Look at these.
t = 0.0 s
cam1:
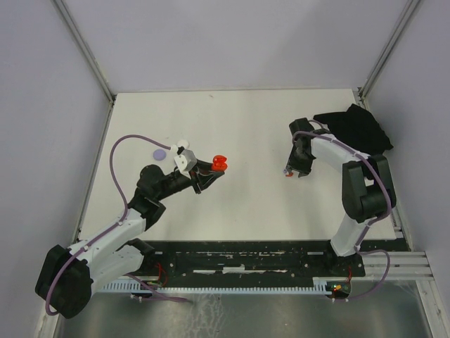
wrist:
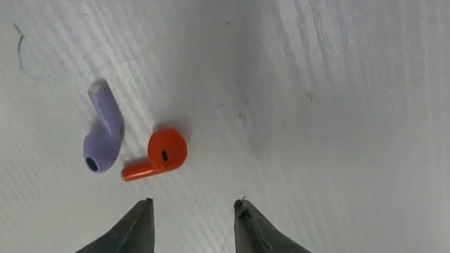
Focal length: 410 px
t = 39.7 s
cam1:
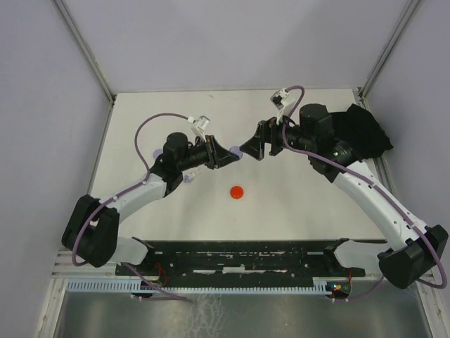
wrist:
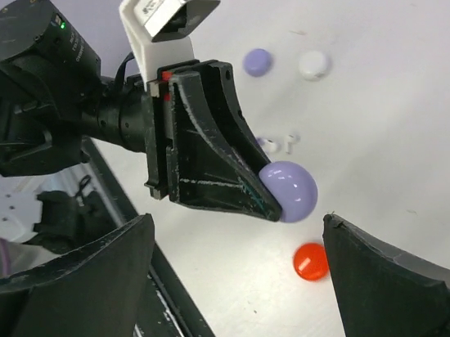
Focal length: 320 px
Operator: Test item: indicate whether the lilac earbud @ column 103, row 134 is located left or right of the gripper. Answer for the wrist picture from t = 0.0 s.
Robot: Left, as far as I can tell.
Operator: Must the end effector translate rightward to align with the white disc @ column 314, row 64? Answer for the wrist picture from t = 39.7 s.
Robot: yes
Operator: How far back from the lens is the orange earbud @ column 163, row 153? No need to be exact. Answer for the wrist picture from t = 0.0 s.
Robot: 16 centimeters, roughly.
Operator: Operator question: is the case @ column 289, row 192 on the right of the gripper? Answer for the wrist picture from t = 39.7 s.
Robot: yes
